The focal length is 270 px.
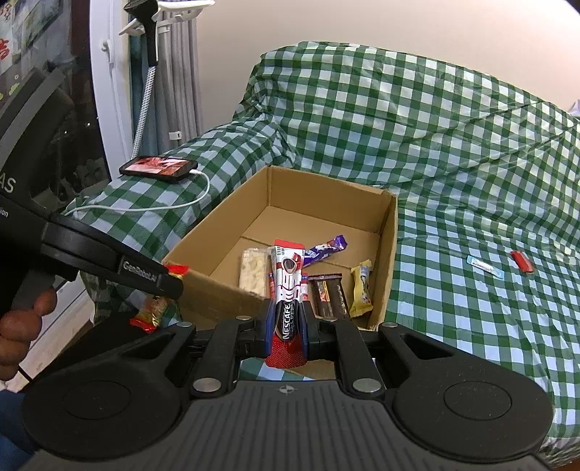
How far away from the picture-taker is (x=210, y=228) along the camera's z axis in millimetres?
423

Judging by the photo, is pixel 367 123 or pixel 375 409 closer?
pixel 375 409

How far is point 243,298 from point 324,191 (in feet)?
1.115

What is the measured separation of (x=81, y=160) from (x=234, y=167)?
3.338 feet

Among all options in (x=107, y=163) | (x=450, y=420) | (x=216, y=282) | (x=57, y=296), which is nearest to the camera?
(x=450, y=420)

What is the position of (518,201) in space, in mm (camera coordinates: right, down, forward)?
(693, -125, 587)

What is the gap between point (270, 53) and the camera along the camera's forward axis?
2.323ft

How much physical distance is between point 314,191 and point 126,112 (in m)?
0.936

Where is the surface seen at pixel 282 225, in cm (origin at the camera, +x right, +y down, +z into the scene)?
(-1.1, -3.7, 57.9)

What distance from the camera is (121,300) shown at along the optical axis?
0.362m

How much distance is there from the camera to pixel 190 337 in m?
0.083

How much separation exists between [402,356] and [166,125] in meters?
1.043

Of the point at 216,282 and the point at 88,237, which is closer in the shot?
the point at 88,237

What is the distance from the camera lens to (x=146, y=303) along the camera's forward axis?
209 millimetres

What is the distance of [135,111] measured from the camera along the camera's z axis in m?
0.843

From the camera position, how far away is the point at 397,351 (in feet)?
0.230

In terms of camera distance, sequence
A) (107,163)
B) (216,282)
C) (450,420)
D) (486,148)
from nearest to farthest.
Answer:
(450,420)
(216,282)
(486,148)
(107,163)

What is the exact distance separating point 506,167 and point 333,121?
543mm

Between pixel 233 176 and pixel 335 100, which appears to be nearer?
pixel 233 176

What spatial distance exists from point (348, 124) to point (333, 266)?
0.461 m

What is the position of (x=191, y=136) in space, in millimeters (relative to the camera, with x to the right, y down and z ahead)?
(-418, -467, 1069)

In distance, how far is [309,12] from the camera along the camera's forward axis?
2.307 feet

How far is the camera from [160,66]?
687mm
